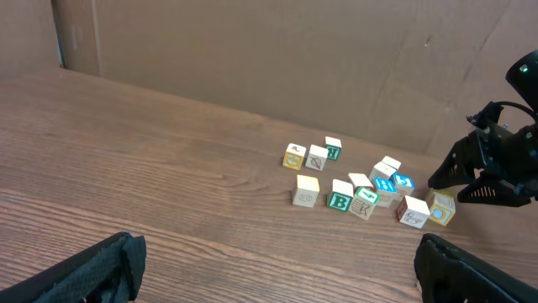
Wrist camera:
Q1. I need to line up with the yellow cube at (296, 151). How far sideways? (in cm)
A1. 4.3 cm to the right

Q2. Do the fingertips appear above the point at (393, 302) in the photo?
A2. Yes

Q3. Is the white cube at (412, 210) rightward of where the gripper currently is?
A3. Yes

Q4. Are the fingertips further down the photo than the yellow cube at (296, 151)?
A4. Yes

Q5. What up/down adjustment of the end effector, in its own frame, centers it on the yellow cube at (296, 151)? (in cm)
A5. 12.5 cm down

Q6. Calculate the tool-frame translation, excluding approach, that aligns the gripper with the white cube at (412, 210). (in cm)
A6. 19.9 cm to the right, 16.8 cm down

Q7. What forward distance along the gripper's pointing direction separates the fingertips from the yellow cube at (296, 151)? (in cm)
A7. 33.7 cm

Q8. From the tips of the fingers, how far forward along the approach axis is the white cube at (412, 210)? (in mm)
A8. 235 mm

